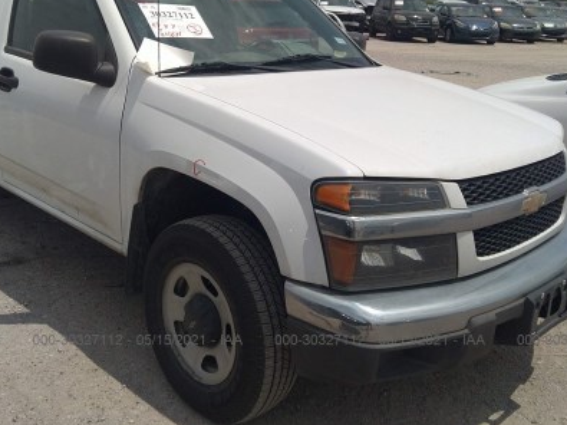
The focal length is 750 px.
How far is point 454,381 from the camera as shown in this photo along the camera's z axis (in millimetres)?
3526

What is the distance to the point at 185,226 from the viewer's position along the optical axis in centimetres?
298

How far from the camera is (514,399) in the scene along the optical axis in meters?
3.41

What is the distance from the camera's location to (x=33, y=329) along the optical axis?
3777 millimetres

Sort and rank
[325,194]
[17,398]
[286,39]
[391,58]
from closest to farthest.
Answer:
[325,194], [17,398], [286,39], [391,58]

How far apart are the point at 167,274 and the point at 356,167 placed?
102 cm

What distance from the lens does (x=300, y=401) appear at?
3.32 metres

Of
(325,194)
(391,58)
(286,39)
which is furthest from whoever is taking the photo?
(391,58)

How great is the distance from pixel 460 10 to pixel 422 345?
2607cm

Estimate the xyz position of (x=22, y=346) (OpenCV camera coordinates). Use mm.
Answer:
(-1247, 639, 3618)

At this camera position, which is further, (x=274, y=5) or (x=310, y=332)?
(x=274, y=5)

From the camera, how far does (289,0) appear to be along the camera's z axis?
4.27 meters

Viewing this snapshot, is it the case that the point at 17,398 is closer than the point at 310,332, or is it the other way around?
the point at 310,332

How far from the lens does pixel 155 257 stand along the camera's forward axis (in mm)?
3145

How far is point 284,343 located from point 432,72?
14.1m

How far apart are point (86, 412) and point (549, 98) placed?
464cm

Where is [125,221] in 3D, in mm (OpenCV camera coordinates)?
(-712, 42, 3392)

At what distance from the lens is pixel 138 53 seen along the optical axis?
131 inches

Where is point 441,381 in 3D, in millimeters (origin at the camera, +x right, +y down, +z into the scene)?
(722, 769, 3527)

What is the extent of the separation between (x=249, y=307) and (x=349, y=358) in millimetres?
402

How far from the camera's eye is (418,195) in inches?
102

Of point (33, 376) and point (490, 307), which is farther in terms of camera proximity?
point (33, 376)

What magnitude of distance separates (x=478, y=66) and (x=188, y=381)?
16.3 meters
